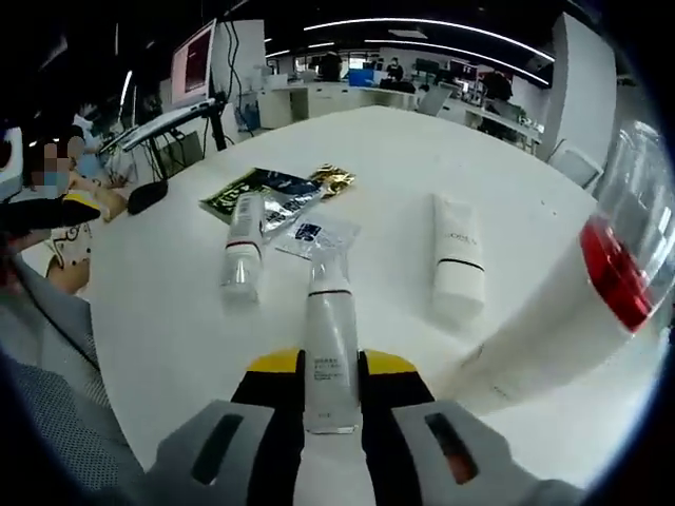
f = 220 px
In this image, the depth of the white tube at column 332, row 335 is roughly 11.3 centimetres.
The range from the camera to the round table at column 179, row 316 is 15.7 centimetres.
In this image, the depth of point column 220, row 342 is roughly 14.4 centimetres.
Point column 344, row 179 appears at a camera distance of 28.6 centimetres.
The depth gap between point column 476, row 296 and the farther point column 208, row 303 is 3.6 centimetres.
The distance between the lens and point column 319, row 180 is 29.4 centimetres.
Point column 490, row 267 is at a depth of 18.5 centimetres.
